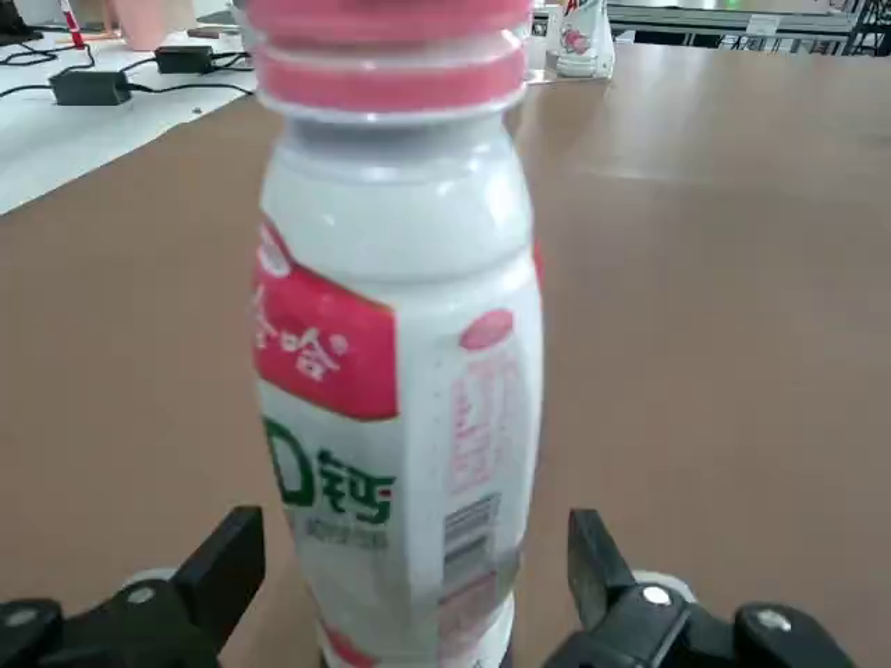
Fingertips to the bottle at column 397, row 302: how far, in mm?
94 mm
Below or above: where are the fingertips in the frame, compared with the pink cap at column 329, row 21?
below
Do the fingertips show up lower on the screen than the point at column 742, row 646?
no
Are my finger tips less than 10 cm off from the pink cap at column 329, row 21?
no
